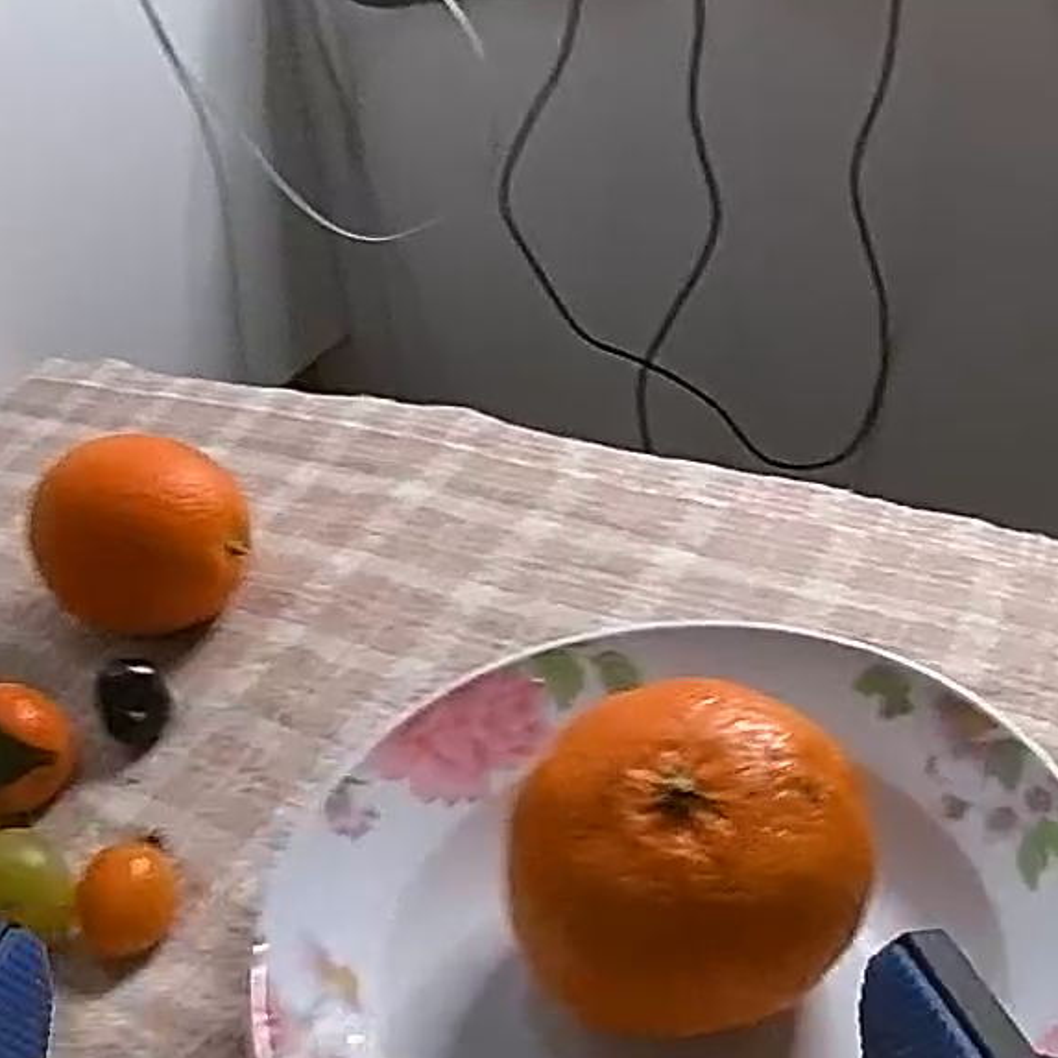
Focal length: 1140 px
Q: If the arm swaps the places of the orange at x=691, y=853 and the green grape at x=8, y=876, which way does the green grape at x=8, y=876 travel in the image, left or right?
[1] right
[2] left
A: [1]
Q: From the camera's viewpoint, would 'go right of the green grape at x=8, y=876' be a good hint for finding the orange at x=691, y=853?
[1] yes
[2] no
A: [1]
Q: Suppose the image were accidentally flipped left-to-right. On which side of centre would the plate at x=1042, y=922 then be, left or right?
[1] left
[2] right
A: [1]
